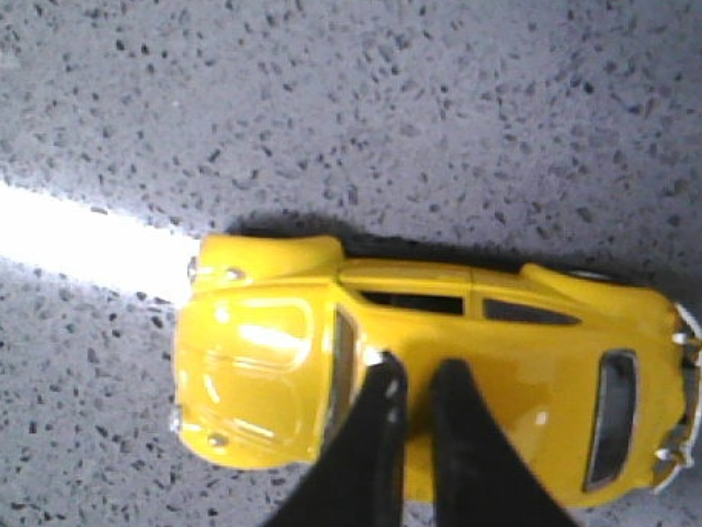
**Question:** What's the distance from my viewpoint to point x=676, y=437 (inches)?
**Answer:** Roughly 5.8 in from the viewpoint.

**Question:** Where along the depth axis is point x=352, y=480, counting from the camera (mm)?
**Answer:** Its depth is about 82 mm.

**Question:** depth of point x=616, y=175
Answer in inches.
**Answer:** Roughly 6.3 in from the viewpoint.

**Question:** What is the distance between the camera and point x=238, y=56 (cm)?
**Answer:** About 16.5 cm.

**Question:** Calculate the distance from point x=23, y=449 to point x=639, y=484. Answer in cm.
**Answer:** It's about 13.5 cm.

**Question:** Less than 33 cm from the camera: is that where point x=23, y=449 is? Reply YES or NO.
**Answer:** YES

